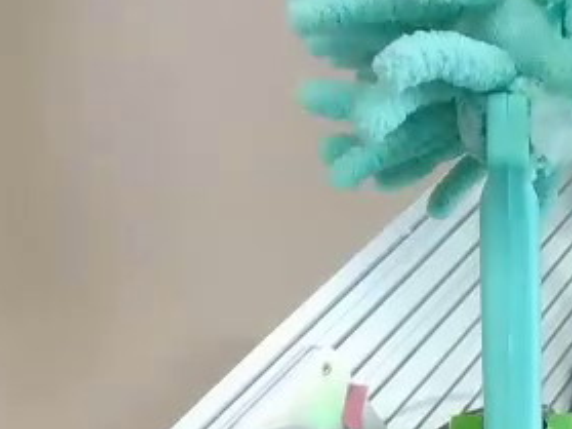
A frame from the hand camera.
Q1. Which object, the spot at pixel (x=271, y=323) or the spot at pixel (x=515, y=132), has more distance to the camera?
A1. Of the spot at pixel (x=271, y=323) and the spot at pixel (x=515, y=132), the more remote from the camera is the spot at pixel (x=271, y=323).

Q2. How far is the spot at pixel (x=91, y=288) from me, looking through this camera?
A2. The depth of the spot at pixel (x=91, y=288) is 15.0 inches.

Q3. Which sits closer to the camera, the spot at pixel (x=138, y=122) or the spot at pixel (x=515, y=384), in this frame?
A3. Between the spot at pixel (x=138, y=122) and the spot at pixel (x=515, y=384), the lens is nearest to the spot at pixel (x=515, y=384).

Q4. The spot at pixel (x=347, y=397) — depth?
A4. Relative to the camera, the spot at pixel (x=347, y=397) sits at a depth of 24.0 inches.

Q5. At what distance from the camera does the spot at pixel (x=27, y=407) appear?
A5. The distance from the camera to the spot at pixel (x=27, y=407) comes out to 14.1 inches.

Q6. From the spot at pixel (x=515, y=384), how far is the spot at pixel (x=91, y=288)?
A6. The spot at pixel (x=515, y=384) and the spot at pixel (x=91, y=288) sit about 11.8 inches from each other.

